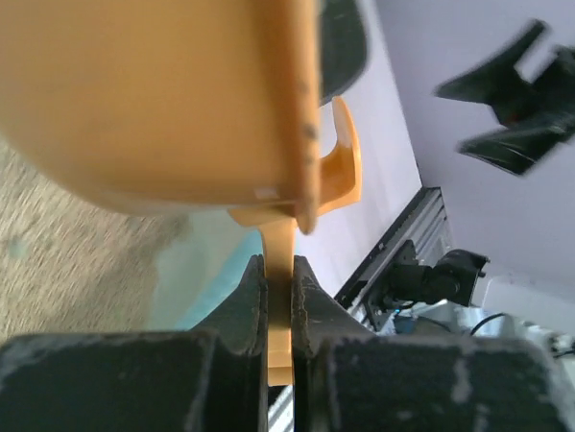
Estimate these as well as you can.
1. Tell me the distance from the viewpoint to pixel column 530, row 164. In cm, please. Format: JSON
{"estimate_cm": 39.1}
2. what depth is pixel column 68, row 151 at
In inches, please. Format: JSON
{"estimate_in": 3.0}
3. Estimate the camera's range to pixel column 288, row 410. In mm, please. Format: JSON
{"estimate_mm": 455}
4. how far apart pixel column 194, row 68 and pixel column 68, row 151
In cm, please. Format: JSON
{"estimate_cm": 3.2}
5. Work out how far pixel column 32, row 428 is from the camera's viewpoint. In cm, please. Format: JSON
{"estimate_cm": 2.9}
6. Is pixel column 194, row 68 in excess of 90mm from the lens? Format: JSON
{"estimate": false}
